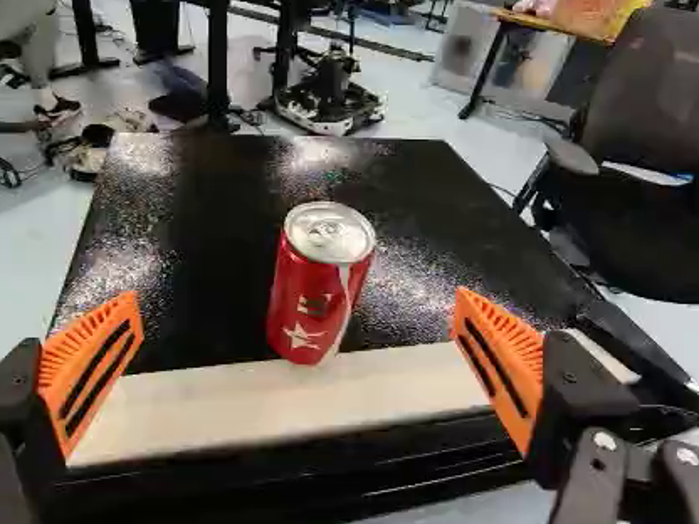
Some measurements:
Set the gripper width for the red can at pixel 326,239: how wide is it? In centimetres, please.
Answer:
I'd say 5.1cm.
